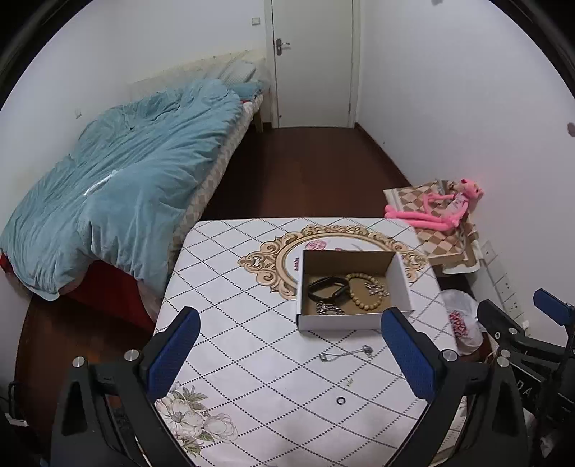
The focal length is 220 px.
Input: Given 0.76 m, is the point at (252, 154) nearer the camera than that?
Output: no
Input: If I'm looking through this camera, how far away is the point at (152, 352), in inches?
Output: 2.7 in
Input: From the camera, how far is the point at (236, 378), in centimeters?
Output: 29.4 cm
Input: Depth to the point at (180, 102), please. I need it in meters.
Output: 1.333 m
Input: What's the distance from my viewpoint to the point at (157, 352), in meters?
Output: 0.069 m
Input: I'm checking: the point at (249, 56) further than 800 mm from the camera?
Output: yes
